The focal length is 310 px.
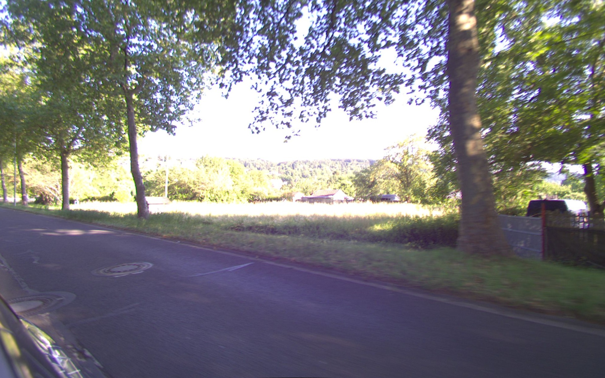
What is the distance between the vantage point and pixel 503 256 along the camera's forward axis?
1373 cm

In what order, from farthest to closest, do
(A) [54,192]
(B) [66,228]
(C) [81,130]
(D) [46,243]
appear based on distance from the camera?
(A) [54,192] → (C) [81,130] → (B) [66,228] → (D) [46,243]

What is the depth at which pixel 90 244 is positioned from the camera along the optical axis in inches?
340

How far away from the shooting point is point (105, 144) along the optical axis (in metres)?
23.8

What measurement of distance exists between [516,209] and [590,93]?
8398mm

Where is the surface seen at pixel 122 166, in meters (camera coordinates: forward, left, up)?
(31.24, 17.47, 2.06)

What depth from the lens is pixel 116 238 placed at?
32.5 ft

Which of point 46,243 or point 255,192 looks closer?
point 46,243

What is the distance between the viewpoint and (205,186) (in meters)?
60.3

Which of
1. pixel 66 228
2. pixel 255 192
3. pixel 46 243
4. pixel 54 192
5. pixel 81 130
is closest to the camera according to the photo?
pixel 46 243

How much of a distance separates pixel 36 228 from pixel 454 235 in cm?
1874

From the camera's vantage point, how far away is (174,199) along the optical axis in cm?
5955

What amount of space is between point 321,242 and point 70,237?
10314mm

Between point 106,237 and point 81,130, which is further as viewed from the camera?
point 81,130

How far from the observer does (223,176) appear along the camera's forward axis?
61.1 m

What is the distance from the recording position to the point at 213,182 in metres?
57.3

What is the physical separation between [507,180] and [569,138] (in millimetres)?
2301

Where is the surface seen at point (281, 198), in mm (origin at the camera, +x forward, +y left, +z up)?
(58343, 3036, -1865)

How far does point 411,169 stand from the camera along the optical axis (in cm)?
4481

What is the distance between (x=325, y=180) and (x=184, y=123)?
57.1 meters

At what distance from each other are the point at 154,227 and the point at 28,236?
395cm

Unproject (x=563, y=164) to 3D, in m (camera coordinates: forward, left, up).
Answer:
(9.44, -8.00, 0.68)

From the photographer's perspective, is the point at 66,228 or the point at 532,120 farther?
the point at 66,228
